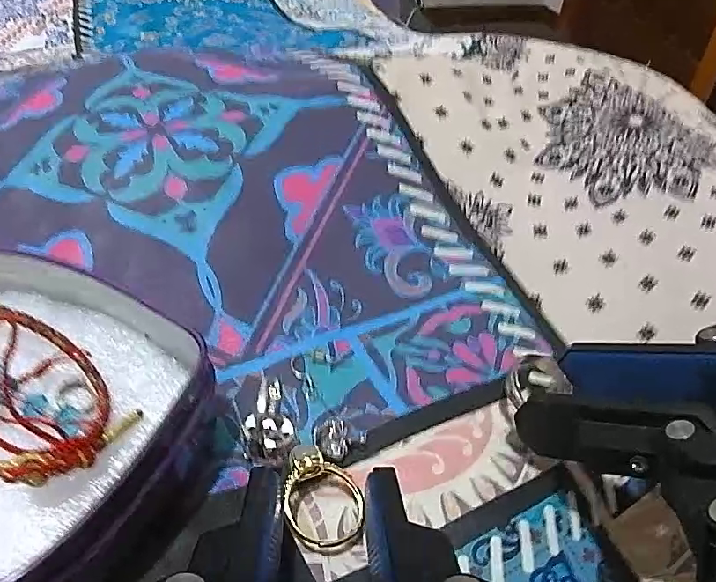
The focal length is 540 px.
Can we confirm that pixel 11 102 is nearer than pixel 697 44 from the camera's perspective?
Yes

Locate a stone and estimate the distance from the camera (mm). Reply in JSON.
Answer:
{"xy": [321, 514], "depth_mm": 127}

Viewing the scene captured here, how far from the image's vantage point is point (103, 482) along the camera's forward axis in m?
0.099

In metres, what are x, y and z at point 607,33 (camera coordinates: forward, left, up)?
(1.739, -0.946, 0.994)

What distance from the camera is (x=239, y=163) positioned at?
0.195m

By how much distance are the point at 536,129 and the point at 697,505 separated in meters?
0.216

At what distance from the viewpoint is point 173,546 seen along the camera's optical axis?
11.5cm

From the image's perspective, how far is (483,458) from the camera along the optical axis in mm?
143

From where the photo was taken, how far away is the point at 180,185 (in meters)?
0.184

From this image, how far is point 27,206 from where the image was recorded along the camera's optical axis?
16.9 centimetres

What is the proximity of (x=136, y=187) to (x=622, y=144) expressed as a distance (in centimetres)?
20.9

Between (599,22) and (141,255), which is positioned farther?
(599,22)

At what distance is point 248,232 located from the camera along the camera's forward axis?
0.182 meters

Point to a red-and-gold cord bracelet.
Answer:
[8, 391]

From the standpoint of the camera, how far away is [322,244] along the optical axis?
0.618 feet

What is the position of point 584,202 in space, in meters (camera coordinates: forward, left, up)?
(0.222, -0.099, 0.040)

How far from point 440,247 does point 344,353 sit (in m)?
0.063

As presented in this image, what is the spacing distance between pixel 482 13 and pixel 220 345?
6.881 feet
